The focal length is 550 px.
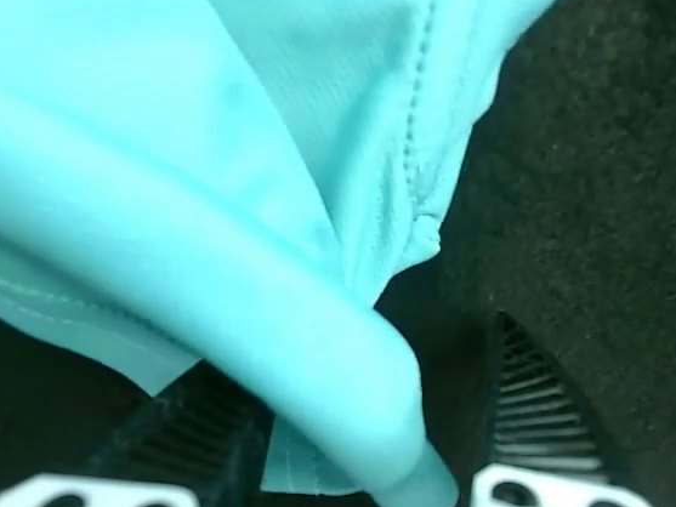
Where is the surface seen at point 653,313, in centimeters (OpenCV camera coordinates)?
(7.9, 1.5, 14.3)

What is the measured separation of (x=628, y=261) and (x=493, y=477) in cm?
8.3

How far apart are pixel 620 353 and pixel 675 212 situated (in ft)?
0.12

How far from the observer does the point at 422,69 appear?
0.11 meters

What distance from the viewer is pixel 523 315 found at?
5.50 inches

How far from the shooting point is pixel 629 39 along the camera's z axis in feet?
0.40

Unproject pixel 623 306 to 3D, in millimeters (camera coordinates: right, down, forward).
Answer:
(71, 13, 141)

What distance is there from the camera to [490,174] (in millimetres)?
129

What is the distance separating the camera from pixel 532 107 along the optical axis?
0.411 feet

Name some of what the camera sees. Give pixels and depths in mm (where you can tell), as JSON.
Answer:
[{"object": "dark table", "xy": [617, 193], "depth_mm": 133}, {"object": "turquoise shirt", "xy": [181, 132]}]

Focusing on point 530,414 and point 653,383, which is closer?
point 530,414

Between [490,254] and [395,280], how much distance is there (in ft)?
0.08

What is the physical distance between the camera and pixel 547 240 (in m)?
0.14

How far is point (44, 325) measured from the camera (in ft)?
0.40

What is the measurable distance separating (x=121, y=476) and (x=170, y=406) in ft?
0.05

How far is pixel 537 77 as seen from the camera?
124 mm

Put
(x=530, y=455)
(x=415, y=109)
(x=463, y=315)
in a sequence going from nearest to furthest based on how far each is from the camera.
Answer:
(x=530, y=455)
(x=415, y=109)
(x=463, y=315)
